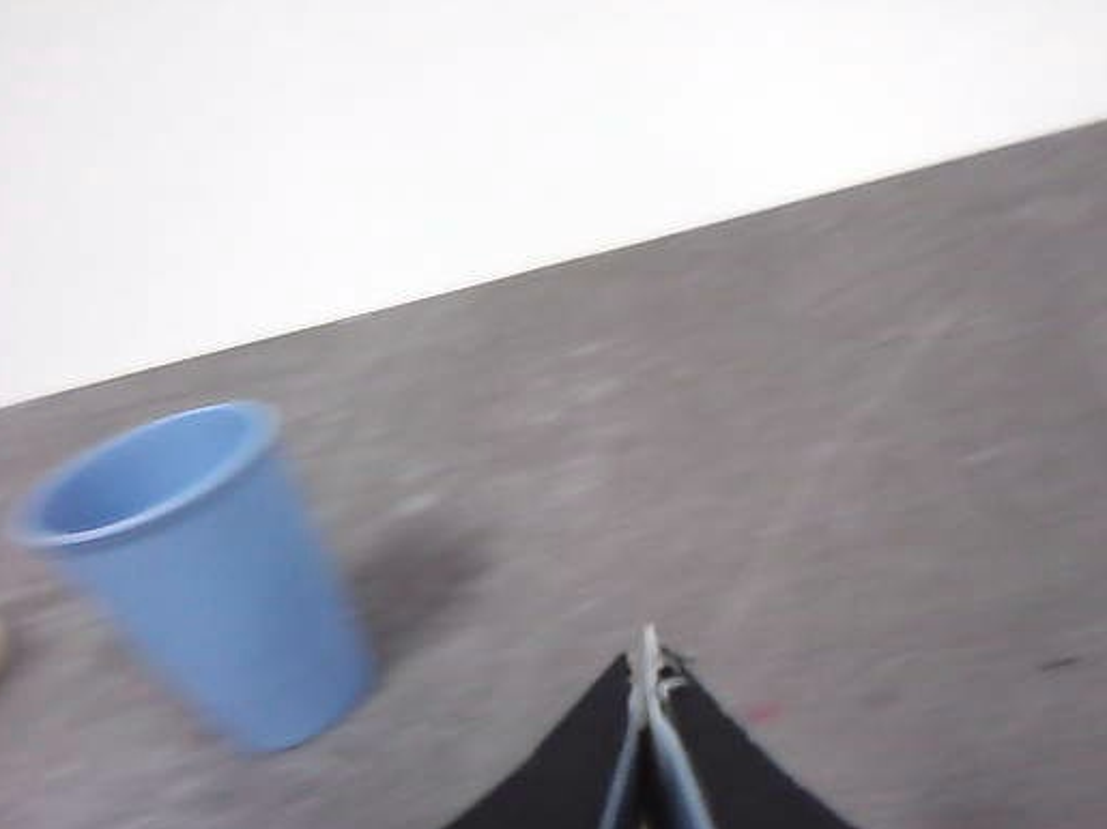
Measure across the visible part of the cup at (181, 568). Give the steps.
Physical size ≈ 12.1 cm
Edges: (127, 432), (253, 749)
Apparent size = sqrt((253 - 127)^2 + (749 - 432)^2) = 341 px
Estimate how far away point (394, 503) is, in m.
0.48
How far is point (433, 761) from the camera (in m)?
0.32
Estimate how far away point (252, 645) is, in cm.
32.0
